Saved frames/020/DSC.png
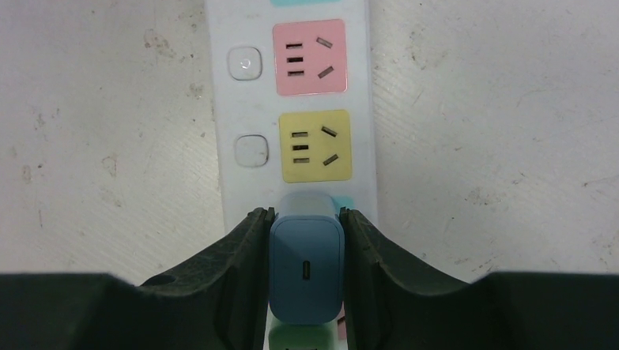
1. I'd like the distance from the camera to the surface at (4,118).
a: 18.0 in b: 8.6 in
b
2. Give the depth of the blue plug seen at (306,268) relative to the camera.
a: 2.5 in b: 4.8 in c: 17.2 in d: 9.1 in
b
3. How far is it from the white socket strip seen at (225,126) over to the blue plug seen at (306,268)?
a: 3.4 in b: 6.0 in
a
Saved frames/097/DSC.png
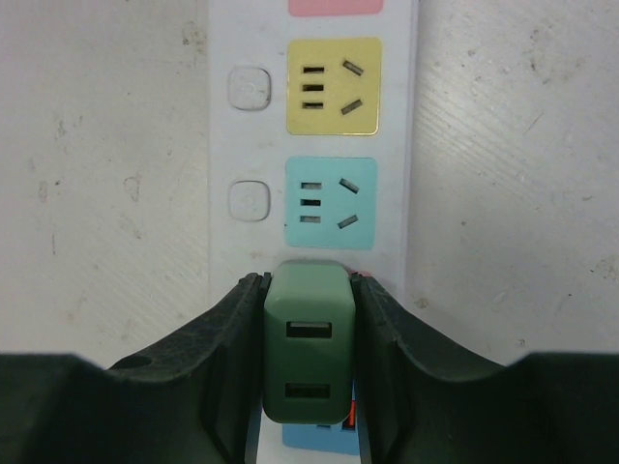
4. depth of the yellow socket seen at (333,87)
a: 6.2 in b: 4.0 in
a
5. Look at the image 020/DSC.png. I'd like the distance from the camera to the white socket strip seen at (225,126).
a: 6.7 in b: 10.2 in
a
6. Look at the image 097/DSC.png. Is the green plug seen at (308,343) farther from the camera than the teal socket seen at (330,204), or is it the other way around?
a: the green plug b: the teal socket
b
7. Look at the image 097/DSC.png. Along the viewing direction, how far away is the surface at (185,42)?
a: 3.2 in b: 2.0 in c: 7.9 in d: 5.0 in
c
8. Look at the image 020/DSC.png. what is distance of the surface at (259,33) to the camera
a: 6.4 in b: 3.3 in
a
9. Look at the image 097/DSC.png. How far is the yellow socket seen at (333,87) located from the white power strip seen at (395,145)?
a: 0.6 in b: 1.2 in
b
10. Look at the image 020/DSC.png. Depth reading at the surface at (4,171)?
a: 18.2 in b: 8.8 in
b
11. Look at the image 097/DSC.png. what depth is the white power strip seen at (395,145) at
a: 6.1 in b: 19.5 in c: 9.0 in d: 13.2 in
a
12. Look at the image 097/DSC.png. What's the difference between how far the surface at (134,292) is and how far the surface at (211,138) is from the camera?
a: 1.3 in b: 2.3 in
b
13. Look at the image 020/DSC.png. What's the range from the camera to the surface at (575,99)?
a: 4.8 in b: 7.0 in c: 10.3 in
b
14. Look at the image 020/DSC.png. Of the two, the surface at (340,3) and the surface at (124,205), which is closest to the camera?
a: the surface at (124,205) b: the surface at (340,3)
b
